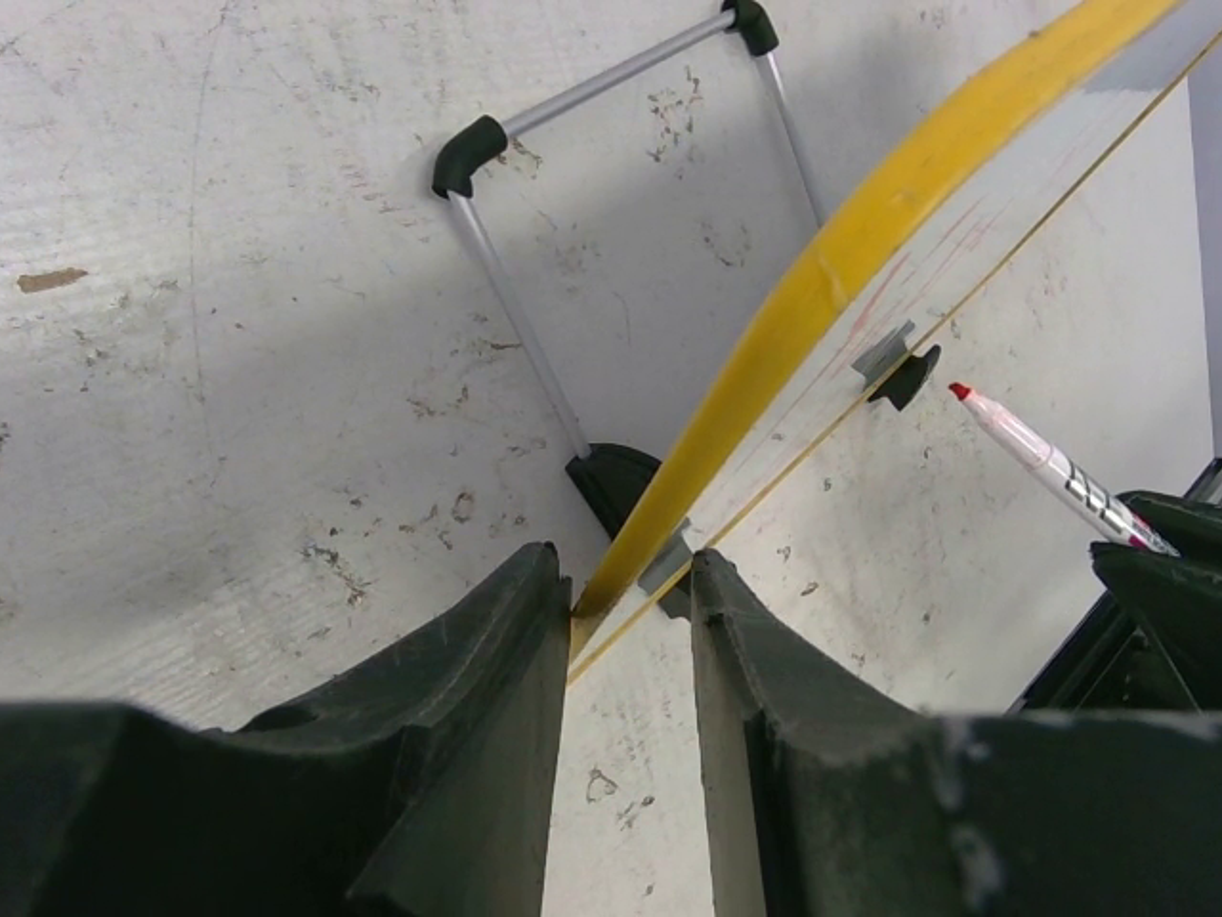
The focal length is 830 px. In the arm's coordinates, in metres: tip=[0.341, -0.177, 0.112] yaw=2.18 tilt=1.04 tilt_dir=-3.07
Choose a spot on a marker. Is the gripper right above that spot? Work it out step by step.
Marker: pixel (1047, 463)
Spot straight below the gripper: (389, 515)
Offset right in the image ≈ 0.133 m
Offset up in the image ≈ 0.016 m
Image right, in the arm's axes = (cos(yaw), sin(yaw)) = (cos(2.18), sin(2.18)) = (-0.572, 0.820)
Image up, in the arm's axes = (-sin(yaw), cos(yaw)) = (-0.820, -0.572)
Move = offset right × image right + offset up × image up = 0.133 × (-0.572, 0.820) + 0.016 × (-0.820, -0.572) = (-0.089, 0.100) m
Goal = tip + move = (0.341, -0.177) + (-0.089, 0.100) = (0.252, -0.077) m
Distance to move = √((-0.089)² + 0.100²) = 0.134 m
Lined up (within 0.02 m)? 0.134 ≥ 0.02, so no
